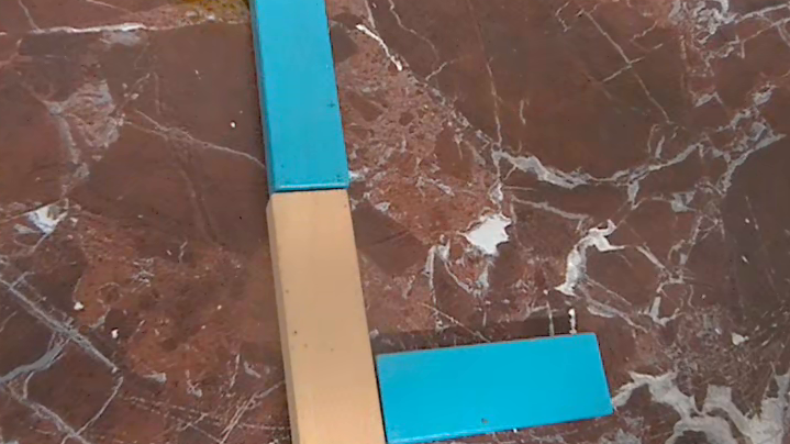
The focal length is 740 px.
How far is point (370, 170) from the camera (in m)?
0.306
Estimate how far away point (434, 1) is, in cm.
34.4
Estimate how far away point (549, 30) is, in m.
0.355
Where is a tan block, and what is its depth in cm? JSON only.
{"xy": [334, 402], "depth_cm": 25.5}
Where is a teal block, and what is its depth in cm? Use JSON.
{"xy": [290, 22], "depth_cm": 30.3}
